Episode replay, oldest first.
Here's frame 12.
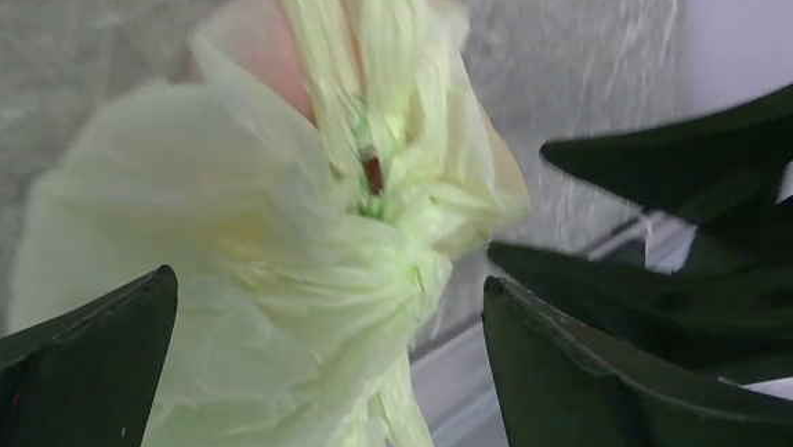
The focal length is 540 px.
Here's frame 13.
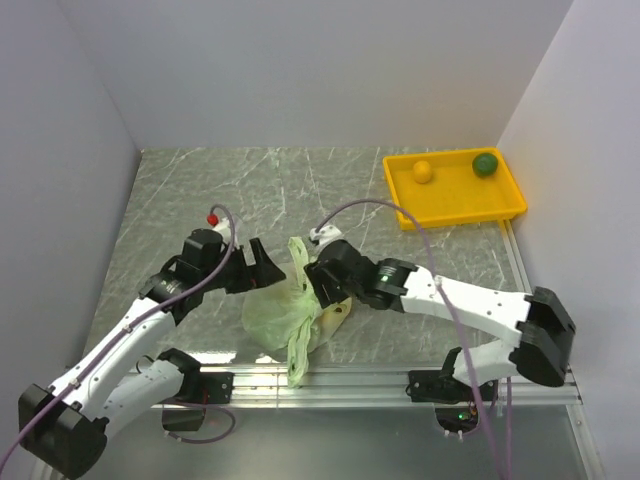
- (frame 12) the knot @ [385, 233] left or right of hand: Right
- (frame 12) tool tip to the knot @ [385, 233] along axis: 6.5 centimeters
